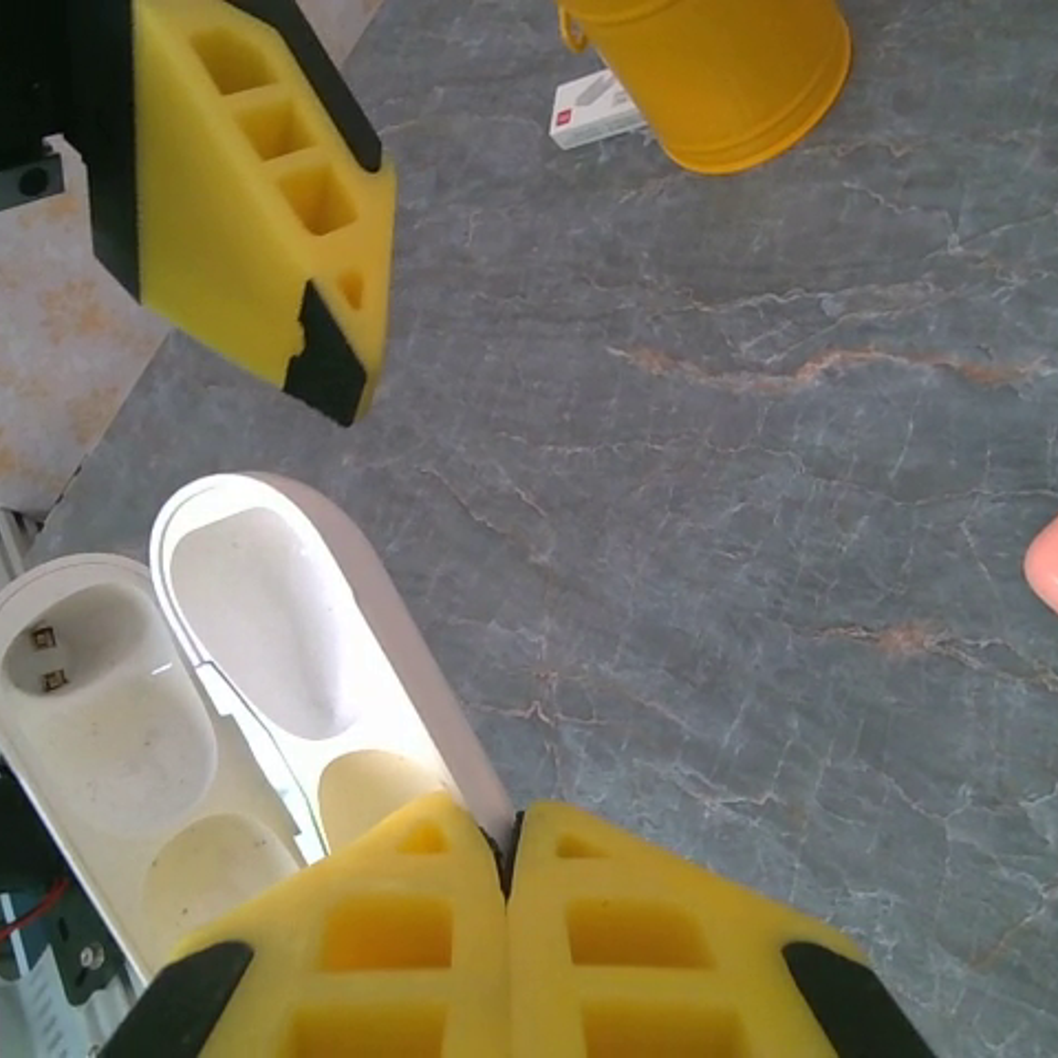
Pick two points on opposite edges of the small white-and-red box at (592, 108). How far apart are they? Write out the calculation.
Physical size ~ 3.5 cm
Opposite edges: (584, 76), (601, 140)
Size in pixels = sqrt((601 - 584)**2 + (140 - 76)**2) = 66 px
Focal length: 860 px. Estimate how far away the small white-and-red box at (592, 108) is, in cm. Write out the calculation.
Distance = focal length * physical size / size in pixels = 860 * 3.5 / 66 = 45.6 cm
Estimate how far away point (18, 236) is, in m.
0.622
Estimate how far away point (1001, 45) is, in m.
0.337
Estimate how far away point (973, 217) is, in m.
0.323
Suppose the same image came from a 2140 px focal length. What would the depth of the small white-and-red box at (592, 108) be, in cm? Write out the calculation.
Distance = focal length * physical size / size in pixels = 2140 * 3.5 / 66 = 113.5 cm
